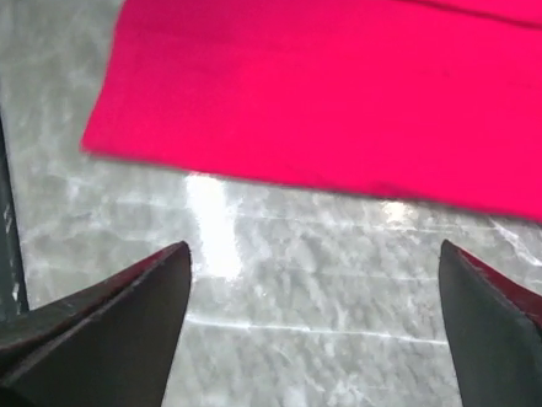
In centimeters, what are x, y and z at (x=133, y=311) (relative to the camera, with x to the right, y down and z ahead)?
(-3.0, 2.4, 11.0)

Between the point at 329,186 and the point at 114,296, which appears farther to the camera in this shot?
the point at 329,186

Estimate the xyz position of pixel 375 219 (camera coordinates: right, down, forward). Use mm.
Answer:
(74, 11, 338)

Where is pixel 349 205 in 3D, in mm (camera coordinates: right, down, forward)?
(57, 2, 344)

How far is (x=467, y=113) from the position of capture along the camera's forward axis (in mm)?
333

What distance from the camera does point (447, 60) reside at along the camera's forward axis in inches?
13.57

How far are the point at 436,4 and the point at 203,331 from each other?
29.9cm

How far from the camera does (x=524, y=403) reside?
7.7 cm

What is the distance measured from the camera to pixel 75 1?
43.2 cm

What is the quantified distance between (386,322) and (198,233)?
0.149 metres

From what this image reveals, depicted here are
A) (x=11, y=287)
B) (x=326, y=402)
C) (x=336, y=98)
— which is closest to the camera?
(x=326, y=402)

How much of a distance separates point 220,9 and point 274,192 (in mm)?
160

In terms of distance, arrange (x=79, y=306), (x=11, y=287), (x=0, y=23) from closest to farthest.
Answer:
(x=79, y=306) < (x=11, y=287) < (x=0, y=23)

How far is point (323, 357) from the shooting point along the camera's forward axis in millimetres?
327

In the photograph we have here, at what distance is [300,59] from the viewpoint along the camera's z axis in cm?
37.1

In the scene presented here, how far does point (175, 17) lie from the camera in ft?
1.326

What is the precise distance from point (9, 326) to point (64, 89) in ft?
1.190

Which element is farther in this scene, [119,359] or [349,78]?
[349,78]

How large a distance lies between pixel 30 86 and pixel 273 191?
0.228 metres

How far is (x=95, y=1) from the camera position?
1.403 ft

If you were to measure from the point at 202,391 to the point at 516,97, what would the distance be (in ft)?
0.994

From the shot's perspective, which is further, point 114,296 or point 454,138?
point 454,138

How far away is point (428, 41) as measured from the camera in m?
0.352
